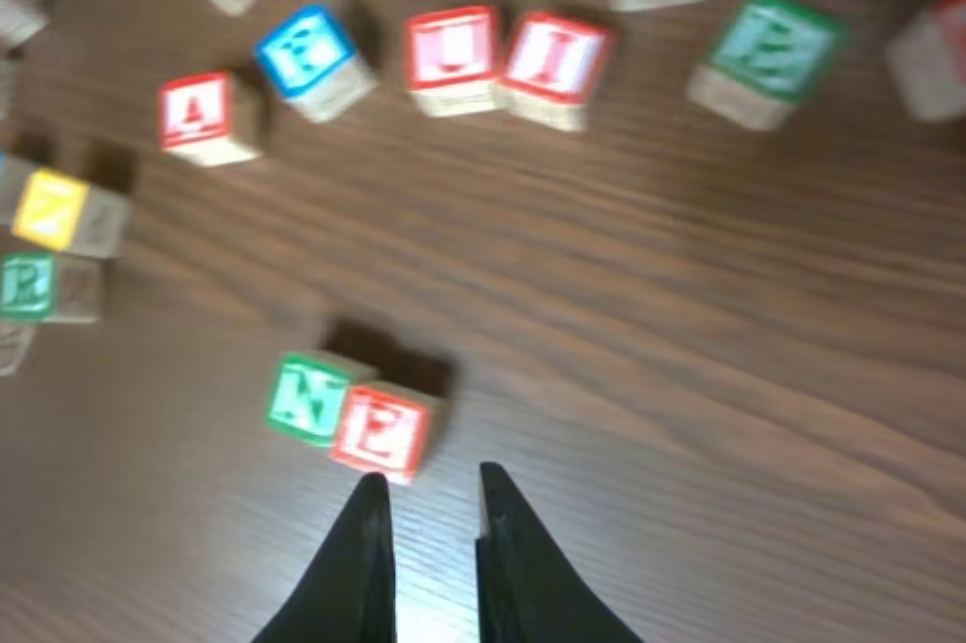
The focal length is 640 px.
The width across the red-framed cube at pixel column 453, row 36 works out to 3.5 centimetres.
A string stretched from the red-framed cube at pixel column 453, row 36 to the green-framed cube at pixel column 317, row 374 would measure 13.7 centimetres.
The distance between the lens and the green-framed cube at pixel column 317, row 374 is 24.2 centimetres.
